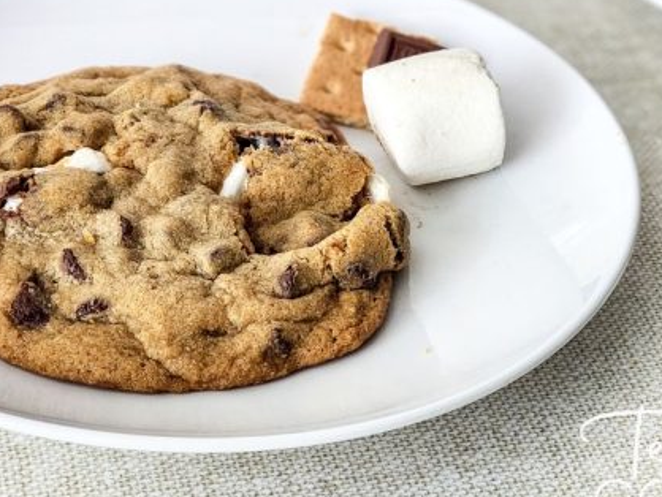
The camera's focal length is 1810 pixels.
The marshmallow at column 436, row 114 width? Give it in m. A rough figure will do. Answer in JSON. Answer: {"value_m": 0.03}
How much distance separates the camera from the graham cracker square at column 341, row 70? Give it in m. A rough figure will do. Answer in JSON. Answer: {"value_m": 0.45}
